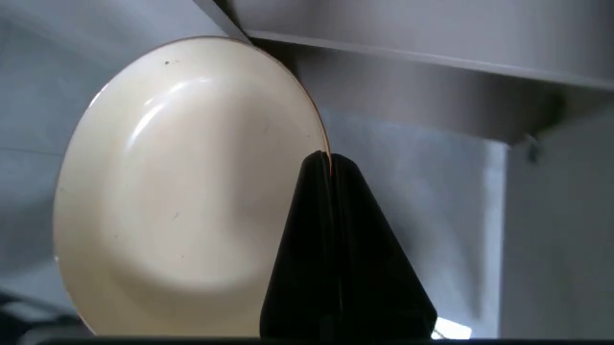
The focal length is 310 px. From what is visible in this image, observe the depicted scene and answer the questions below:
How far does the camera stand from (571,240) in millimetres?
359

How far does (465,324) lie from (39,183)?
93.2 cm

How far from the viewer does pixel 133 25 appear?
37.6 centimetres

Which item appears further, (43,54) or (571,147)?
(43,54)

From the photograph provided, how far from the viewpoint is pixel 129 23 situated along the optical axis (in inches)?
14.60

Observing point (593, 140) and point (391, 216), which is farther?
point (391, 216)

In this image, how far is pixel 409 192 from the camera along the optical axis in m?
0.720

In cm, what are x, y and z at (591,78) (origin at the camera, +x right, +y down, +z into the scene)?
(26.7, -8.8, 29.2)

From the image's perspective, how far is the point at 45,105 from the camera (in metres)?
0.597

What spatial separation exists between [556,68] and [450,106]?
28.8 centimetres

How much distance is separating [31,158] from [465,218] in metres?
0.895

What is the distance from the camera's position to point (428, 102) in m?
0.595

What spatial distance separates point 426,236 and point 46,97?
0.823 meters

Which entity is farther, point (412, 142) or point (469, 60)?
point (412, 142)

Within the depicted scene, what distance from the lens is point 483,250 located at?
67.2cm

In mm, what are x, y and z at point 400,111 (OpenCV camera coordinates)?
(183, -117, 609)

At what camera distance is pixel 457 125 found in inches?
23.09

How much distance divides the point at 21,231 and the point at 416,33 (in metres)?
0.794

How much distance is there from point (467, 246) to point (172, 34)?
2.234 ft

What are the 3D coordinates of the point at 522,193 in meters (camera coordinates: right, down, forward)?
(0.345, 0.034, 0.497)

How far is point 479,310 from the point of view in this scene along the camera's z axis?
2.176ft
